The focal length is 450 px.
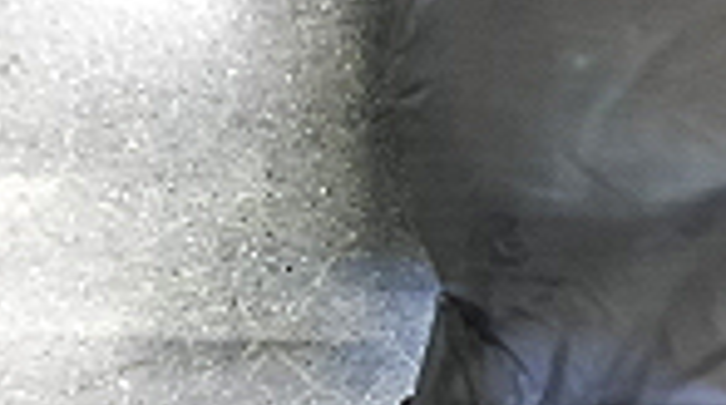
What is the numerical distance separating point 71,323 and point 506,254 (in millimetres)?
165

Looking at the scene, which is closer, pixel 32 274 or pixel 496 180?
pixel 496 180

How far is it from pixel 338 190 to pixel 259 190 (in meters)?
0.036

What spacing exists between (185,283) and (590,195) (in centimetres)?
15.9

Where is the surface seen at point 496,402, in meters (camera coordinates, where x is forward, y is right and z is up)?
(0.111, 0.033, -0.050)

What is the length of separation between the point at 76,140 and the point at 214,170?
1.94 inches

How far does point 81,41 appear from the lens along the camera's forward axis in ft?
0.482

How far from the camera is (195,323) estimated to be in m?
0.199

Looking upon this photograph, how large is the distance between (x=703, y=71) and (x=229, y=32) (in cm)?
14.1

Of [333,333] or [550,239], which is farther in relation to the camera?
[333,333]

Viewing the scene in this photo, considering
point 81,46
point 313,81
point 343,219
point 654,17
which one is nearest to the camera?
point 654,17

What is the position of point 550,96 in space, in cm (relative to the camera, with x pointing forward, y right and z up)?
(10.8, 4.4, 2.5)

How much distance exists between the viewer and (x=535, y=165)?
0.110 m

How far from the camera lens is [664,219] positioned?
0.109 m

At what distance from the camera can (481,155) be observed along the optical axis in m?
0.115

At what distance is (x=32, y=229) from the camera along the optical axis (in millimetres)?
154

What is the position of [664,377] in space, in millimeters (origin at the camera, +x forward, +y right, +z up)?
(109, 73, -42)

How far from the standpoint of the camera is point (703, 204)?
0.108 m

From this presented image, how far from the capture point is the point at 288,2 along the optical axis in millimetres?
170

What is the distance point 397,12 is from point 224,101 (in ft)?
0.236

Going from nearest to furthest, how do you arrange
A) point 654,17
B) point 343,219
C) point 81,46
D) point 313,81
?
point 654,17 → point 81,46 → point 313,81 → point 343,219

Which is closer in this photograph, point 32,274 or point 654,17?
point 654,17

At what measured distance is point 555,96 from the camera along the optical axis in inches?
4.23
